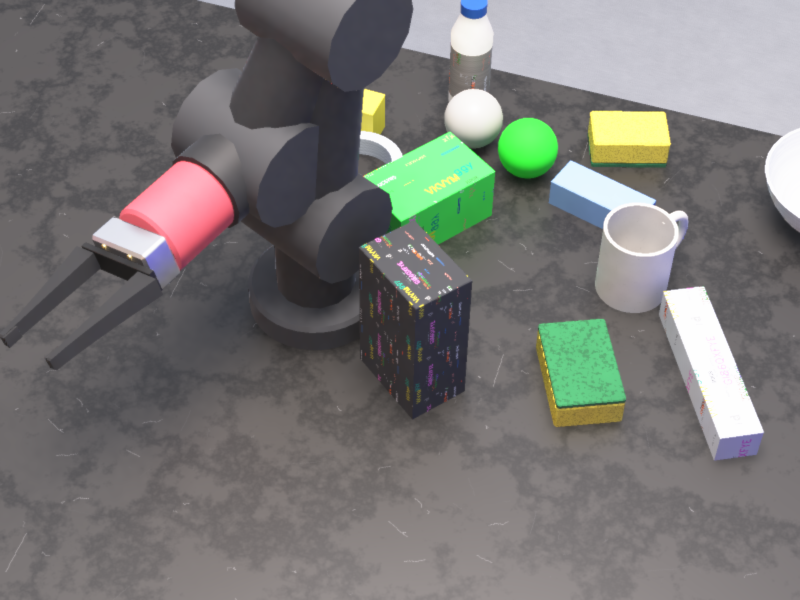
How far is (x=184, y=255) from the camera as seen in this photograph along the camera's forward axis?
1.367m

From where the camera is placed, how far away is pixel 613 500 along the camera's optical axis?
146.7 centimetres

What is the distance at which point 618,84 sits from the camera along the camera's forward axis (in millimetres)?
3300

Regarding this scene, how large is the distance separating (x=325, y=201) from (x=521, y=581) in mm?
395

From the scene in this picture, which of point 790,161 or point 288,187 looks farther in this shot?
point 790,161

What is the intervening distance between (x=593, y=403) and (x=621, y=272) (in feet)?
0.519

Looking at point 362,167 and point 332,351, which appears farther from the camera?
point 362,167

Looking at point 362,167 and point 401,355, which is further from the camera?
point 362,167

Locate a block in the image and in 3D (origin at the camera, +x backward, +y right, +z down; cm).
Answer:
(590, 194), at (-168.9, 20.7, -11.5)

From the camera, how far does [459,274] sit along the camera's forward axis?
4.697 feet

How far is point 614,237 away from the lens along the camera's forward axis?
163.3 centimetres

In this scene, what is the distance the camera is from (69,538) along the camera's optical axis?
4.697 ft

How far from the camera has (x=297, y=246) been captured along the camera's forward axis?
4.855ft

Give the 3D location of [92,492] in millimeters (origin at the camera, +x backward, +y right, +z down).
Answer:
(-1466, -290, 181)

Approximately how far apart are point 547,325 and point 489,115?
0.297 metres

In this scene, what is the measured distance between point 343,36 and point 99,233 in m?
0.278

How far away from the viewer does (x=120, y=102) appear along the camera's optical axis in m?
1.832

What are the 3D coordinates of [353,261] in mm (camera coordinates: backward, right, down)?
(-1523, -45, -38)

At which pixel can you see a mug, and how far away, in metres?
[636,272], 1.577 metres
